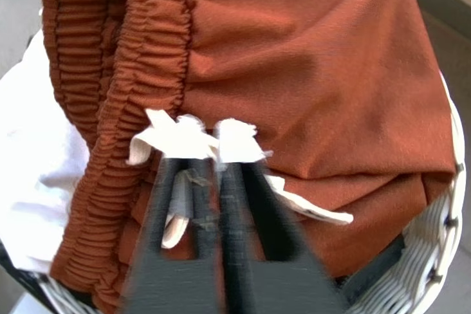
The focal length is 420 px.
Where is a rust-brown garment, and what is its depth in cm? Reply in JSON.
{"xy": [239, 16], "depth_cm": 19.3}
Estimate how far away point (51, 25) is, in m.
0.220
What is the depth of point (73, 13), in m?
0.217
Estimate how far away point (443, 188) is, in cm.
23.7
